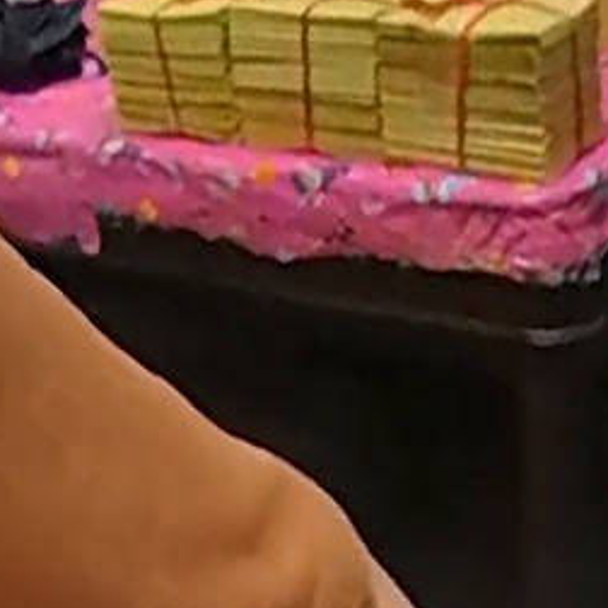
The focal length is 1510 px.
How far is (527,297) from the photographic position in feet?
4.53

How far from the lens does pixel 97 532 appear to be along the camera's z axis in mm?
277

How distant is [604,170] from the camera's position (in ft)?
4.60

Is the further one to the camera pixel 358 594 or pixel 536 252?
pixel 536 252

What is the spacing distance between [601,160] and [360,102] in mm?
233

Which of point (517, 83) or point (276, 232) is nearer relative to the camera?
point (517, 83)

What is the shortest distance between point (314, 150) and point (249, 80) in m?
0.10

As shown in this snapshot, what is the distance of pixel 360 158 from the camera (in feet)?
4.69

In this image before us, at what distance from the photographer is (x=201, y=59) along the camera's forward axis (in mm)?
1506

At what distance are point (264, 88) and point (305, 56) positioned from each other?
6.2 centimetres

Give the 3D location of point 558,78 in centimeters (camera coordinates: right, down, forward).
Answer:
(22.6, -20.1, 133.6)

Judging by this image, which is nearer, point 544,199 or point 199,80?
point 544,199

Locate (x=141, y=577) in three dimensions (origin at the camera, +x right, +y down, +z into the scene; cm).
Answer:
(-3.1, 5.1, 28.4)

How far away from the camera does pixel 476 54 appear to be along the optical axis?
1.34 m

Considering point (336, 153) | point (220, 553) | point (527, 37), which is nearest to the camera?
point (220, 553)

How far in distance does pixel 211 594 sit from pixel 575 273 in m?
1.10

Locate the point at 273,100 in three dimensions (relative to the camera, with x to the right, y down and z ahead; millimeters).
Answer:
(-30, -201, 1485)

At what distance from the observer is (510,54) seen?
132.3cm

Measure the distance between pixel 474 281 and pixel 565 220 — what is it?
0.11m

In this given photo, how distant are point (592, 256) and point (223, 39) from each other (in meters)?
0.42

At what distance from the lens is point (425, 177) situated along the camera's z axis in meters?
1.39

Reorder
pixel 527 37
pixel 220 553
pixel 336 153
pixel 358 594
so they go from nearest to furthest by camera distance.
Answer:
pixel 220 553
pixel 358 594
pixel 527 37
pixel 336 153

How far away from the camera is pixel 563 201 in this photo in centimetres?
136.4
